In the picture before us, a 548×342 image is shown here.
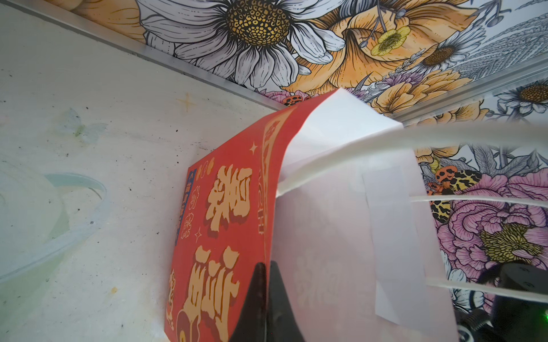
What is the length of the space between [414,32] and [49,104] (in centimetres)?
56.4

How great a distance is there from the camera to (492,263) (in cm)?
47.6

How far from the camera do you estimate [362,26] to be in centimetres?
33.3

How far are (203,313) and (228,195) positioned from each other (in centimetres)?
7.7

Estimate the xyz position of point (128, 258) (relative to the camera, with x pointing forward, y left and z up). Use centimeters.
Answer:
(24.0, 17.2, -10.9)

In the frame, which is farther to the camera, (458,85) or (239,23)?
(458,85)

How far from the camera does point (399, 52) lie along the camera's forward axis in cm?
39.4

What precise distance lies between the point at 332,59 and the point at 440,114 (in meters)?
0.43

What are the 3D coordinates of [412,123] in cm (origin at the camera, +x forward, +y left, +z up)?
(62.7, -47.4, 12.6)

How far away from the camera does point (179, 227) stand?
26.5 centimetres

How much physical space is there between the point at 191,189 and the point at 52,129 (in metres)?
0.17

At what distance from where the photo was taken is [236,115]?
0.40m

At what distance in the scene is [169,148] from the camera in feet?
0.99

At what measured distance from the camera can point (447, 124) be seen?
9.7 cm

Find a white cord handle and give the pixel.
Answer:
(444, 136)

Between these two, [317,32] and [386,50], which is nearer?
[317,32]

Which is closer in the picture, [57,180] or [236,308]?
[236,308]

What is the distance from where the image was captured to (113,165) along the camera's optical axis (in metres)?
0.25
